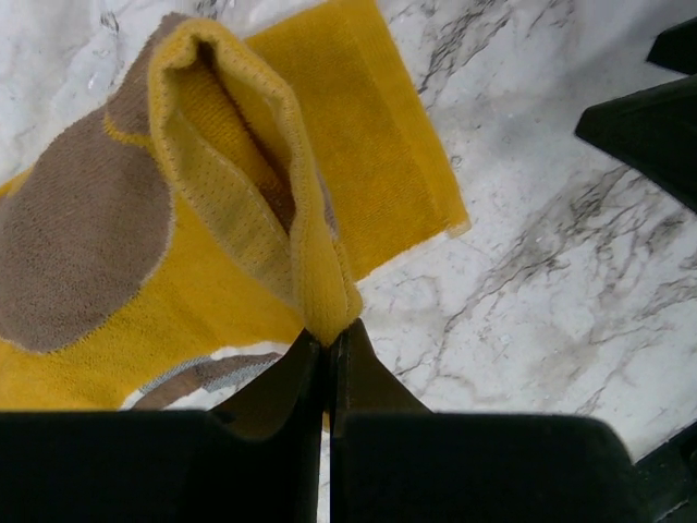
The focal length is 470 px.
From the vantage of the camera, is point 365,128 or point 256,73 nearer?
point 256,73

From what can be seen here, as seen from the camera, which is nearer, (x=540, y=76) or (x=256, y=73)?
(x=256, y=73)

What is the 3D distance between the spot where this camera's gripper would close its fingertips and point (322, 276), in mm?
29

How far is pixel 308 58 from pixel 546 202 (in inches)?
5.73

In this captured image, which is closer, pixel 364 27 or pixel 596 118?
pixel 596 118

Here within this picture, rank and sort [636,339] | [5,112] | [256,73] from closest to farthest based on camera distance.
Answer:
1. [256,73]
2. [5,112]
3. [636,339]

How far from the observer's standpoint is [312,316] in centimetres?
12.5

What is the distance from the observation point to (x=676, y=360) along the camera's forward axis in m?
0.31

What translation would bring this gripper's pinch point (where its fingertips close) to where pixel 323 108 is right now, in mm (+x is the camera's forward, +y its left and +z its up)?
(67, 6, 90)

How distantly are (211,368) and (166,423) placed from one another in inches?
8.95

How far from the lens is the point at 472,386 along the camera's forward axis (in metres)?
0.29

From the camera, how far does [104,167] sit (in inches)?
7.53

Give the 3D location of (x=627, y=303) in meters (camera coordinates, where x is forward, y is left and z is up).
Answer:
(0.288, -0.174, -0.026)

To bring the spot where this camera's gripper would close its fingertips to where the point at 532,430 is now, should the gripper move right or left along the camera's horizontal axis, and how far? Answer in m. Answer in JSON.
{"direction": "right", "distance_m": 0.018}

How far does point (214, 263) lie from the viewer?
0.21 meters

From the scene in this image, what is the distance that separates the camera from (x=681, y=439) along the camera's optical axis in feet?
1.11

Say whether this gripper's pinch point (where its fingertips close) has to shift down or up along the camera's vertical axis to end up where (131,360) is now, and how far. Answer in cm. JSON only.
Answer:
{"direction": "down", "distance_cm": 2.7}

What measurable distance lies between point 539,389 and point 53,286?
277mm

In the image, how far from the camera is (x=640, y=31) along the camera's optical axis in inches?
9.11

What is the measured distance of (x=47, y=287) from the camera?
0.20 m

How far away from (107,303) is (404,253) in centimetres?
14.6

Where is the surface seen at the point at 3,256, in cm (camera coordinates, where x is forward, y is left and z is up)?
(19.4, 14.2, 0.2)

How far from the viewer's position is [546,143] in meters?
0.24

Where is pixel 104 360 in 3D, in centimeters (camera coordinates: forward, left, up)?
(22.4, 11.6, -4.7)

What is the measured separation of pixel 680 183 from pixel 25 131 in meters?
0.26

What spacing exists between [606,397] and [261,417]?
0.31 m

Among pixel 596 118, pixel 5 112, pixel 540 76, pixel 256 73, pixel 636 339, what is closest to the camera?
pixel 256 73
